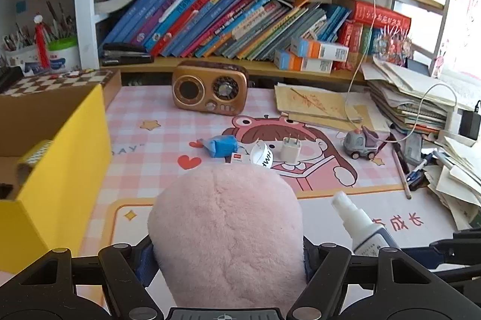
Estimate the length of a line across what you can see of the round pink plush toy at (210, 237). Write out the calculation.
Physical size ≈ 6.4 cm
Opposite edges: (149, 237), (303, 239)
Apparent size = √((303 - 149)² + (239 - 237)²) = 154 px
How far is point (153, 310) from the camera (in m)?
0.061
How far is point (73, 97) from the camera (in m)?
0.321
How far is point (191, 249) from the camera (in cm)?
10.5
